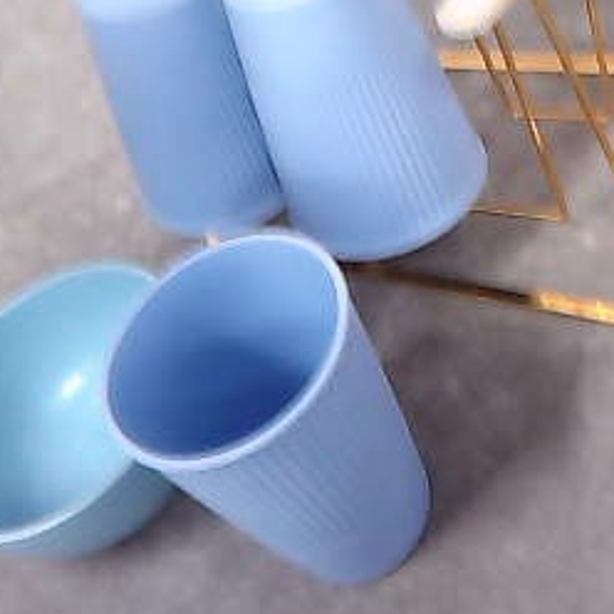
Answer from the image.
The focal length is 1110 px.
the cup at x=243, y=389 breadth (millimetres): 73
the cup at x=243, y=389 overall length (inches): 4.5
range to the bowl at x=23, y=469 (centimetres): 46.3
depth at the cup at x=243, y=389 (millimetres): 380
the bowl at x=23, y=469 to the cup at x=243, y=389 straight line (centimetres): 13.5
